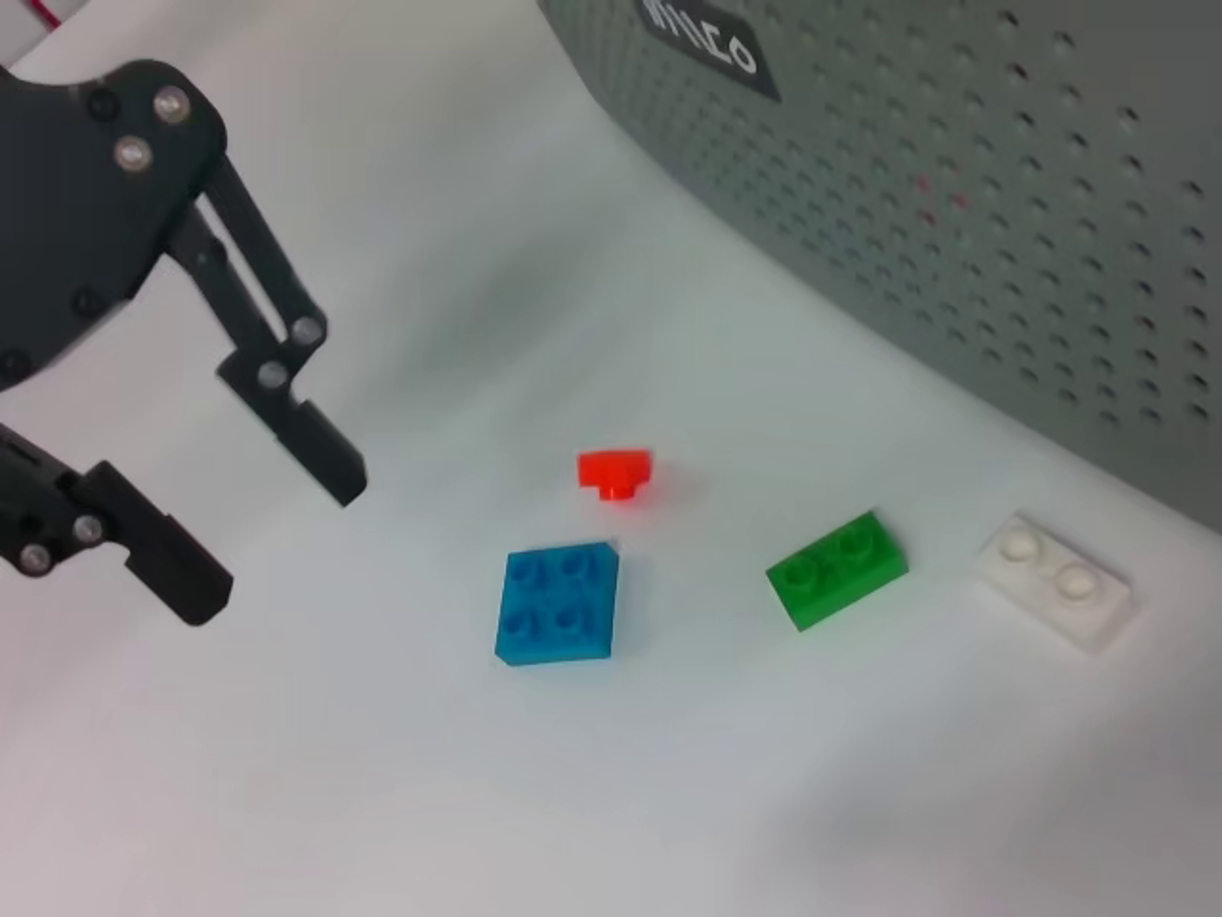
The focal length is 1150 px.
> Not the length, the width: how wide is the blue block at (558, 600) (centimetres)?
3.2 cm, roughly.
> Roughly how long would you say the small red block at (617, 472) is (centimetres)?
Looks like 2.0 cm.
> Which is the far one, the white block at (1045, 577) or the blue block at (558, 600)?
The blue block.
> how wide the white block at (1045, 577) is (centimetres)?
Approximately 1.7 cm.
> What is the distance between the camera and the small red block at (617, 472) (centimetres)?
Looks like 32.5 cm.
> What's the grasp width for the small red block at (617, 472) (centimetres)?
I'd estimate 1.4 cm.
